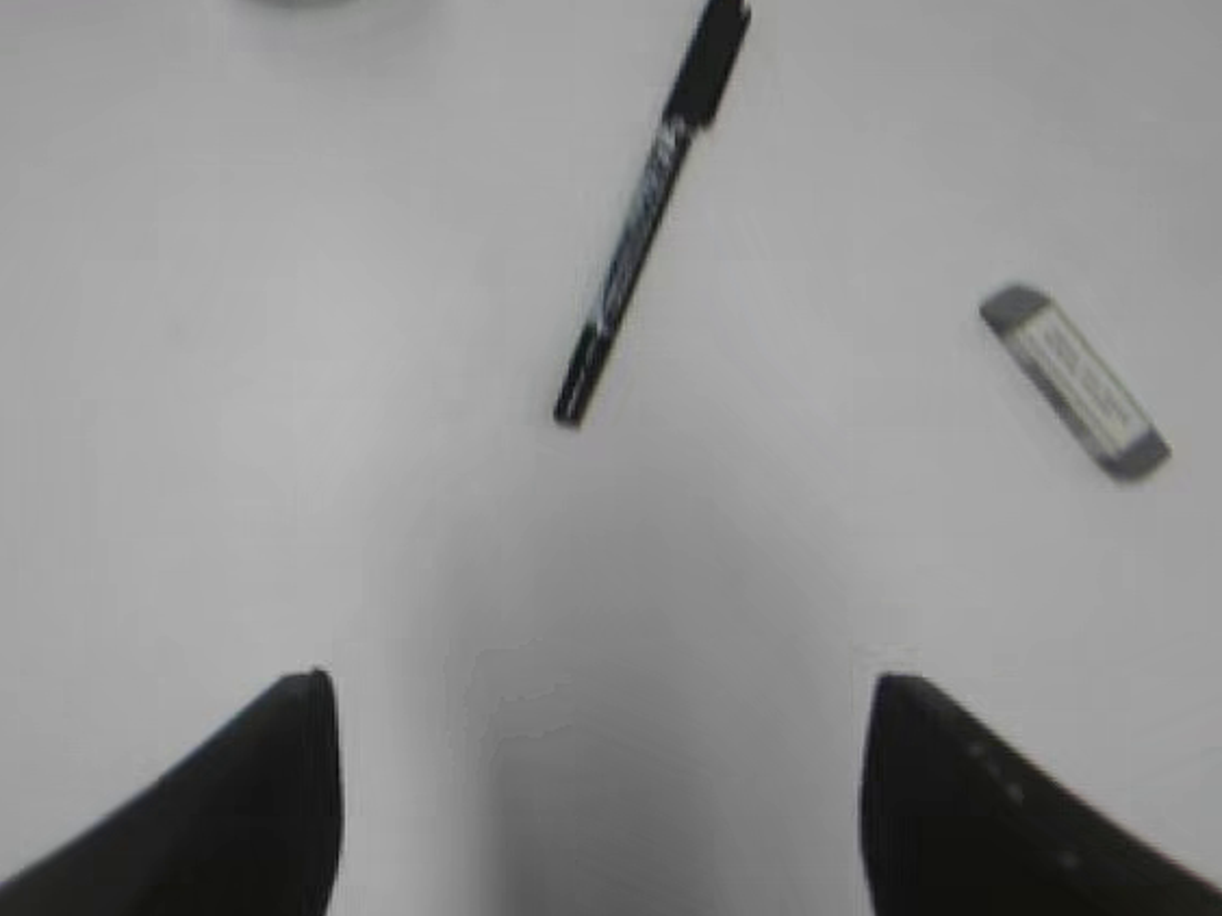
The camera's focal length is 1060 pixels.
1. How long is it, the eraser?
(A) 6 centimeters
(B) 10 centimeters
A
